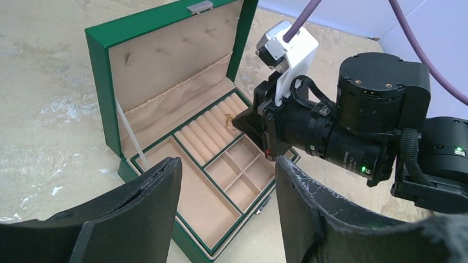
Tell me whether the jaws would still fall short of the green jewelry box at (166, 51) once pushed 100mm along their axis.
Answer:
Yes.
how far is the green jewelry box off the gripper centerline, left or right (mm)?
Answer:
Left 78mm.
